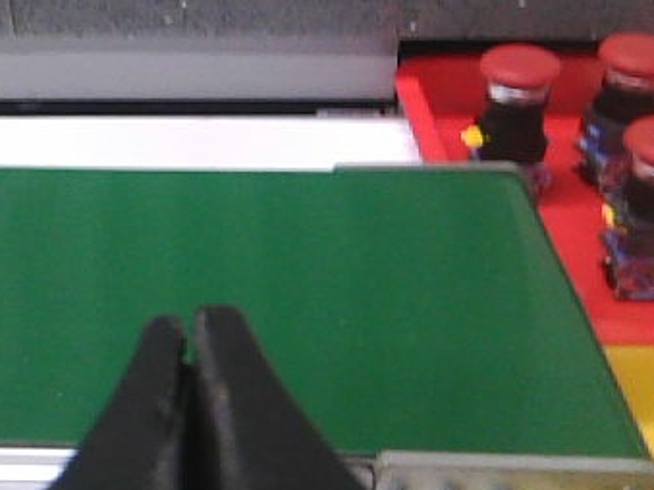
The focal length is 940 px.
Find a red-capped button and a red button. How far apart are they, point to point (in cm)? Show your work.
Red-capped button: pixel (521, 66), depth ≈ 44.9 cm
Red button: pixel (633, 53), depth ≈ 45.9 cm
Difference in the image plane ≈ 5.7 cm
Depth difference = 45.9 - 44.9 = 1.0 cm
Total distance = √(difference in the image plane² + depth difference²) = √(5.7² + 1.0²) = 5.8 cm
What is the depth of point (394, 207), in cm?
36.3
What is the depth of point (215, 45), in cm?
55.1
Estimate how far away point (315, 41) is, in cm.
54.7
